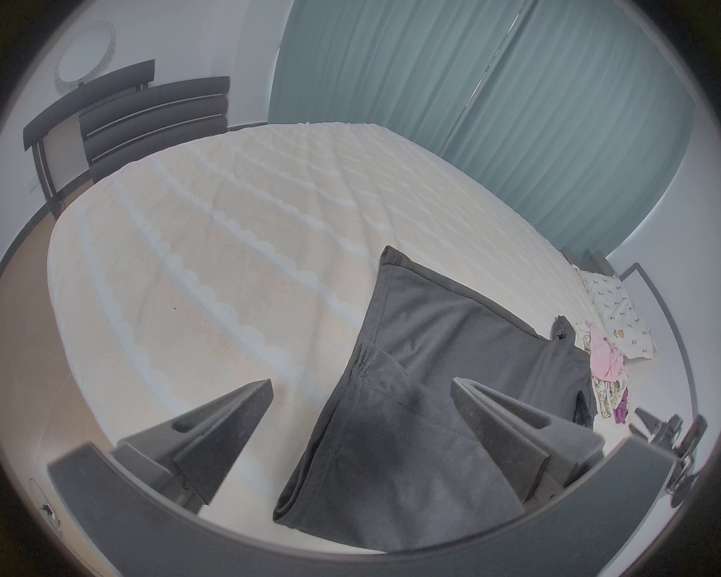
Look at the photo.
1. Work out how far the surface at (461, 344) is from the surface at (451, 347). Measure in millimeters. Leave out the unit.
18
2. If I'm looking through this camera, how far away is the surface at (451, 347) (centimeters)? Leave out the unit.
19.5
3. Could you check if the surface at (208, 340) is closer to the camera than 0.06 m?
No
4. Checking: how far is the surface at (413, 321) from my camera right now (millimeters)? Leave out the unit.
196
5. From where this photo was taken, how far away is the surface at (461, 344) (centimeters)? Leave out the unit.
20.2
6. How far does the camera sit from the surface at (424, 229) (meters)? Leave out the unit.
0.327
